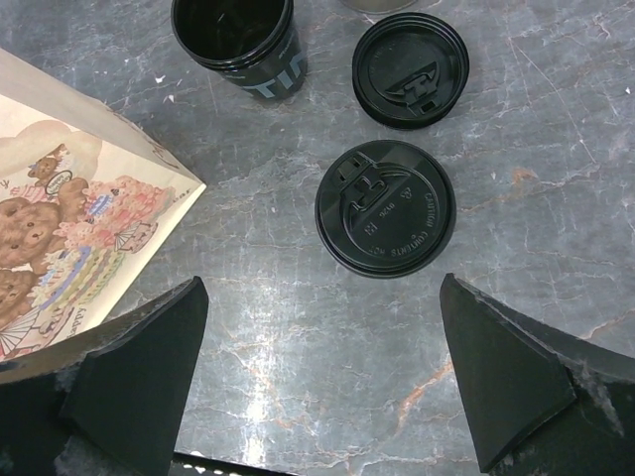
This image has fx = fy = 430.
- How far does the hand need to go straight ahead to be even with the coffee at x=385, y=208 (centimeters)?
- Around 10 centimeters forward.
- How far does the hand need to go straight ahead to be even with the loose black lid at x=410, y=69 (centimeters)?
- Around 25 centimeters forward.
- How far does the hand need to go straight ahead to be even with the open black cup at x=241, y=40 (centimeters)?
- Around 27 centimeters forward.
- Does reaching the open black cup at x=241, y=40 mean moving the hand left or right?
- Left.
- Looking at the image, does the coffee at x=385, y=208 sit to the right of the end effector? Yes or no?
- yes
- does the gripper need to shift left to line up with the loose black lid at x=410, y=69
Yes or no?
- no
